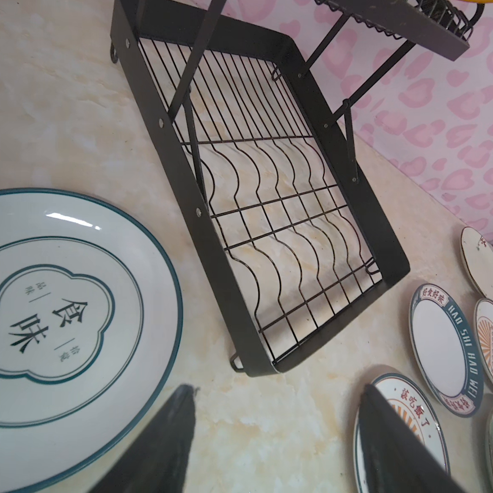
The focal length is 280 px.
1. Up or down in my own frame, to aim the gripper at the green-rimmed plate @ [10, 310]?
Down
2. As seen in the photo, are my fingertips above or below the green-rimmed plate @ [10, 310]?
Below
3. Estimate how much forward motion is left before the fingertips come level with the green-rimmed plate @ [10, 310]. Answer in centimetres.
10.8 centimetres
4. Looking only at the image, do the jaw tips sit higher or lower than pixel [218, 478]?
Higher
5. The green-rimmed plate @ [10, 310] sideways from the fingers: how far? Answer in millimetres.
Left by 194 millimetres
